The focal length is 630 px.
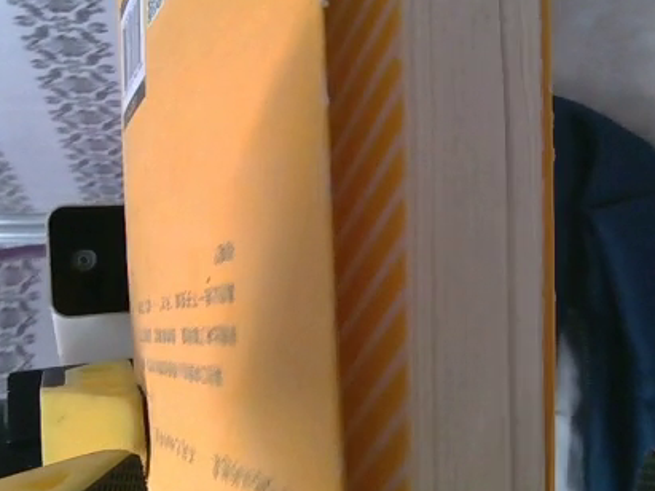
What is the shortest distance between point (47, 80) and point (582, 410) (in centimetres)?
56.5

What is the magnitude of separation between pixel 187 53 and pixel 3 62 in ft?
1.78

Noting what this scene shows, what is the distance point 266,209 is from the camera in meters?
0.09

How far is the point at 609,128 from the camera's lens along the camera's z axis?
0.29m

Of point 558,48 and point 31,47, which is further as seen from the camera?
point 31,47

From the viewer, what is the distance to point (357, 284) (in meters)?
0.08

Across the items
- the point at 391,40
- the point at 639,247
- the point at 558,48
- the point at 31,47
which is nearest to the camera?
the point at 391,40

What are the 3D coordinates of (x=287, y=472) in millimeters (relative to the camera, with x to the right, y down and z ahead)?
(-5, 32, 89)

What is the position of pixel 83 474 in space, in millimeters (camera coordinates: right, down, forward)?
(-32, 30, 85)

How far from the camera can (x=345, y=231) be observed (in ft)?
0.25

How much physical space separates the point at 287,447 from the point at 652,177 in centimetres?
24.7

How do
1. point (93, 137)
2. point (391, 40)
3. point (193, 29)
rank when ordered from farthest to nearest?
point (93, 137) > point (193, 29) > point (391, 40)

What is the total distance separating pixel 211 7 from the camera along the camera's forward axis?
4.60 inches

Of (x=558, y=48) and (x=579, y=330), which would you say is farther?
(x=558, y=48)

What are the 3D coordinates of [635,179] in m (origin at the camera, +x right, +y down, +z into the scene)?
(0.139, -0.030, 0.271)

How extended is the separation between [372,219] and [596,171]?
9.24 inches

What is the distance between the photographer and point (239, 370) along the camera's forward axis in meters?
0.11

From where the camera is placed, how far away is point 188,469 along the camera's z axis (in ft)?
0.44

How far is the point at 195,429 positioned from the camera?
0.422ft

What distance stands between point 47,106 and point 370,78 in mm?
663

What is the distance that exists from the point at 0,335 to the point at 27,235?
0.14 m

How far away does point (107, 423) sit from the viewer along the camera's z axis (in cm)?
16.6

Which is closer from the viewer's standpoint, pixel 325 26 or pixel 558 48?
pixel 325 26
